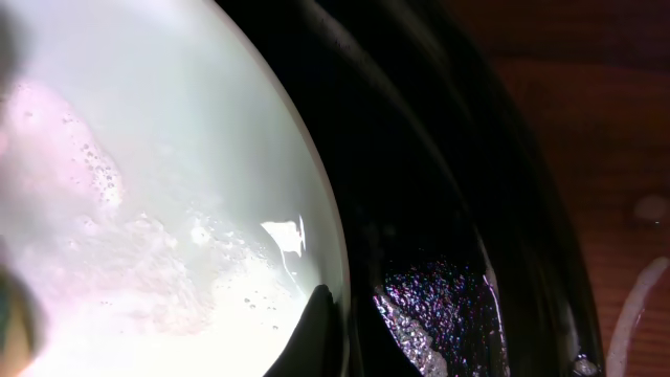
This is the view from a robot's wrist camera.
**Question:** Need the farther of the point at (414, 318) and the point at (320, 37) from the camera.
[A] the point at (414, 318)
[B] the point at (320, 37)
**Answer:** [A] the point at (414, 318)

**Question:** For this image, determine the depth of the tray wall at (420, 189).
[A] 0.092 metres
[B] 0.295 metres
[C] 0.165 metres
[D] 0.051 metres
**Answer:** [A] 0.092 metres

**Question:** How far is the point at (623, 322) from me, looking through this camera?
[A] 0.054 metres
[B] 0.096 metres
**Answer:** [B] 0.096 metres

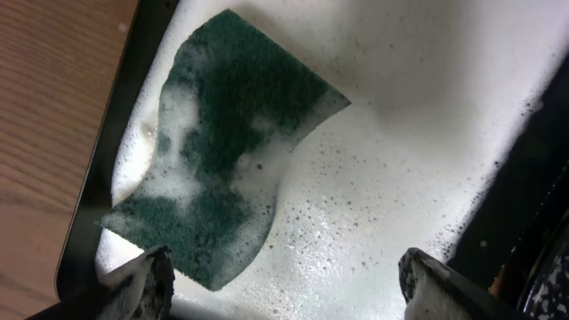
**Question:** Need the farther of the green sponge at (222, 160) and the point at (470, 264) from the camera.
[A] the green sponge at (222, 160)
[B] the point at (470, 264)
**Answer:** [B] the point at (470, 264)

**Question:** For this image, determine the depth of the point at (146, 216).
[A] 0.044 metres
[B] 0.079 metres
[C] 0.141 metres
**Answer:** [C] 0.141 metres

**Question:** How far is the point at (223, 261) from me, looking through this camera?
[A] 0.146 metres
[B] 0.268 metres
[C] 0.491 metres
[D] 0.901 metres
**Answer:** [A] 0.146 metres

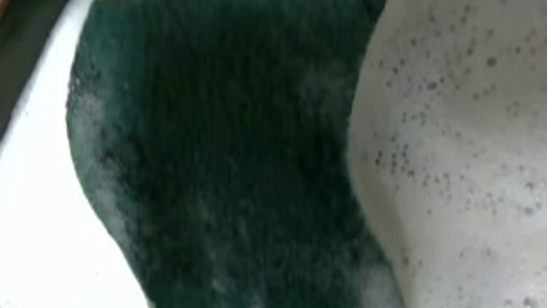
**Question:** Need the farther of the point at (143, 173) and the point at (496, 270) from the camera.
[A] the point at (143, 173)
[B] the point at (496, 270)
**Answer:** [B] the point at (496, 270)

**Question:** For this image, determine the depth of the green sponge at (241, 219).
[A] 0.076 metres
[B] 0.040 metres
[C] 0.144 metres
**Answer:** [C] 0.144 metres

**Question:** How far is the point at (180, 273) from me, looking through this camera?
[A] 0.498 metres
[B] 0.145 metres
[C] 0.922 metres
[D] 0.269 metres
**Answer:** [B] 0.145 metres

